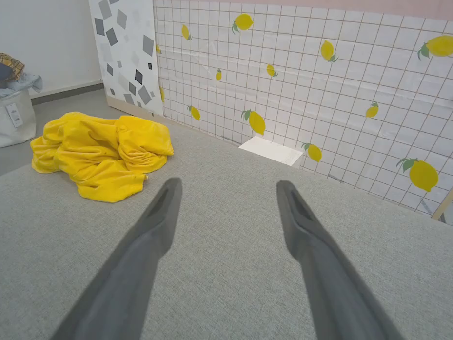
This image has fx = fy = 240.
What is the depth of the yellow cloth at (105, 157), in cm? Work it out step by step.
Real size ~ 21.5 cm
Edges: (33, 153), (166, 162)
Size in pixels = sqrt((166 - 33)**2 + (162 - 153)**2) = 133 px
Distance from the camera = focal length * real size / size in pixels = 240 * 21.5 / 133 = 38.8 cm
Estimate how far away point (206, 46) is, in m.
0.977
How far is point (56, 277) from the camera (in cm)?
23.6
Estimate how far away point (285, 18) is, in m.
0.768
